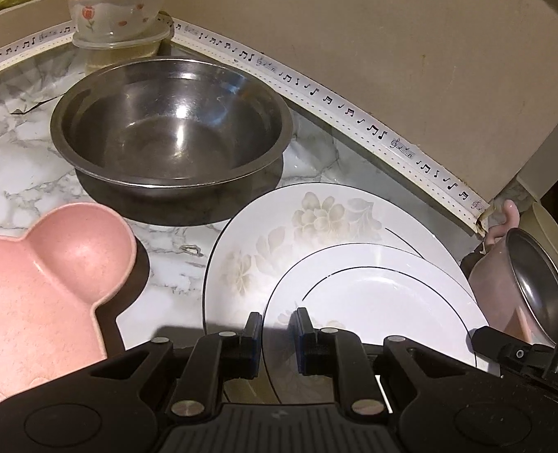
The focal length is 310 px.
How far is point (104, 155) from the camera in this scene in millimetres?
225

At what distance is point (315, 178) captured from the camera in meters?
0.29

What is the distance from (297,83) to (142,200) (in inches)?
6.96

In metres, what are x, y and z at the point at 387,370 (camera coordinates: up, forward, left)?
(-0.045, 0.085, -0.034)

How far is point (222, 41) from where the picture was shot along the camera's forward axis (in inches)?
11.20

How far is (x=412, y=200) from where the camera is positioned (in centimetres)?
25.8

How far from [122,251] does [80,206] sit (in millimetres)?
42

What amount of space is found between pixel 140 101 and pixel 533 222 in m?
0.50

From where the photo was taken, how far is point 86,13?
0.19 metres

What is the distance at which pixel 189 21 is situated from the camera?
290 millimetres

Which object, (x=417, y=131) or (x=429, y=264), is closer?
(x=429, y=264)

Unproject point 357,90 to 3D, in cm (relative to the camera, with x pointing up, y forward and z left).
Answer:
(12.1, 24.6, -6.9)

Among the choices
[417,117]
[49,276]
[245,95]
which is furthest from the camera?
[245,95]

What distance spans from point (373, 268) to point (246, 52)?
24.3 centimetres

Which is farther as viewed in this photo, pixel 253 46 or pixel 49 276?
pixel 253 46

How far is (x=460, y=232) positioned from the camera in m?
0.24

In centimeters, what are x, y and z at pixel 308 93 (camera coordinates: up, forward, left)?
(12.6, 27.0, -2.7)

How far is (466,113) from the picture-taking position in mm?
201

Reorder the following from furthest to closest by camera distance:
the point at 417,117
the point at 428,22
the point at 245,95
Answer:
1. the point at 245,95
2. the point at 417,117
3. the point at 428,22

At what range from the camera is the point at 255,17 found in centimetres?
25.1

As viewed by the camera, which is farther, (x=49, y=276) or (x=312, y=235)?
(x=312, y=235)

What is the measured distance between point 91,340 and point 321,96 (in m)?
0.27

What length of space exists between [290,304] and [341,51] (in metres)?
0.21
